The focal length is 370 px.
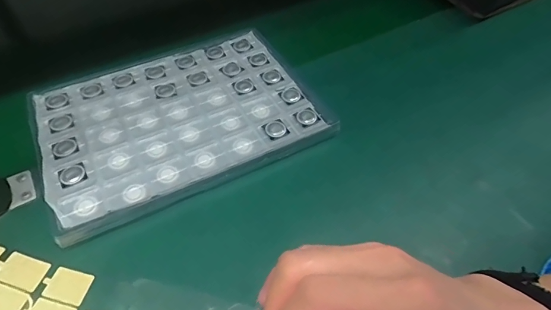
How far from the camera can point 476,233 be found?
1.266 ft

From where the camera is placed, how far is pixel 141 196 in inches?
14.47

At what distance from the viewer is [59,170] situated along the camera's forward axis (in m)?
0.385

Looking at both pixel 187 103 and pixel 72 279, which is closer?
pixel 72 279

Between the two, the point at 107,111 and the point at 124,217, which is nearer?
the point at 124,217

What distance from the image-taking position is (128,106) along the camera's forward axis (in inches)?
17.74

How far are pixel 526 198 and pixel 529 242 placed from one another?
63 millimetres

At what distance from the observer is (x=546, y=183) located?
44.4cm

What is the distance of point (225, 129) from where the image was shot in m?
0.429

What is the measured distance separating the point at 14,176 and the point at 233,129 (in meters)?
0.235

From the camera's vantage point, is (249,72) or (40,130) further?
(249,72)

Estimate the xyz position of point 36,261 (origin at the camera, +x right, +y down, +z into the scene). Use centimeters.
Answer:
(-21.8, 9.7, 33.5)

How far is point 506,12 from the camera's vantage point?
65.8 cm

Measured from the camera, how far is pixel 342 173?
1.380 feet

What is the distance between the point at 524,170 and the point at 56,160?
0.547 metres

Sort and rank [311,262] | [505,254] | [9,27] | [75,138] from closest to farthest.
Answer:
[311,262]
[505,254]
[75,138]
[9,27]

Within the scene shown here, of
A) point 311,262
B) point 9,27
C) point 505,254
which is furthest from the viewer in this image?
point 9,27

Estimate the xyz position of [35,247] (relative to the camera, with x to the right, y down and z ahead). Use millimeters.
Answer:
(-223, 86, 341)

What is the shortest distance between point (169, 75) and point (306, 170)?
0.226 metres

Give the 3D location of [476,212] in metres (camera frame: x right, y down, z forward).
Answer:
(0.219, 0.063, 0.400)

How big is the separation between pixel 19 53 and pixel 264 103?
1.114 metres

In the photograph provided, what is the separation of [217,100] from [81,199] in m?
0.190

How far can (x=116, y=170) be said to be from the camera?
387mm
